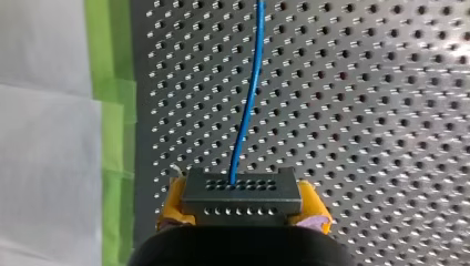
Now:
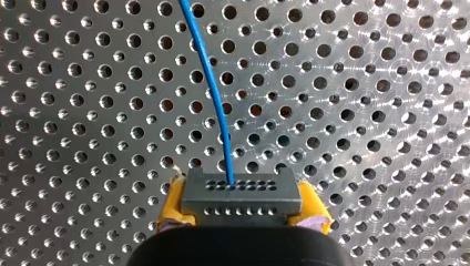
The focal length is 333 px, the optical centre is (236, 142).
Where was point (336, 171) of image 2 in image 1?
[455, 188]
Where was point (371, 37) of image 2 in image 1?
out of view
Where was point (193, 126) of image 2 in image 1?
[352, 152]
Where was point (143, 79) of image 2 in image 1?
[321, 119]
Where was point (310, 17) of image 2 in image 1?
[447, 82]
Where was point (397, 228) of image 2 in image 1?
out of view
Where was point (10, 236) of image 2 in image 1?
hidden
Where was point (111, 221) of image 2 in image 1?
hidden
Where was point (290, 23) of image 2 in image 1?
[432, 86]
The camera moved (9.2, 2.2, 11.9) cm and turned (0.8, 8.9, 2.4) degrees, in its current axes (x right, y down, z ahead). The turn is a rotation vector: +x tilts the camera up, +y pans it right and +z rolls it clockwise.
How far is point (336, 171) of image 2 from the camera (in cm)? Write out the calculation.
Match in image 1: (455, 188)
Lens distortion: small
With the camera's turn undone = (455, 188) rotated by (-0.8, -8.9, -2.4) degrees = (389, 181)
Parallax in x = 389 − 336 = 53 px
Pixels from centre = 389 − 236 = 153 px
Depth = (focal length × move right − pixels from centre × move ahead) ÷ parallax = (333 × 9.2 − 153 × 11.9) ÷ 53 = (3063.6 − 1820.7) ÷ 53 = 1242.9 ÷ 53 = 23.5 cm
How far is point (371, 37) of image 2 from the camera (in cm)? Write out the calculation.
Match in image 1: out of view, so can't triangulate
Depth ≈ 21.1 cm
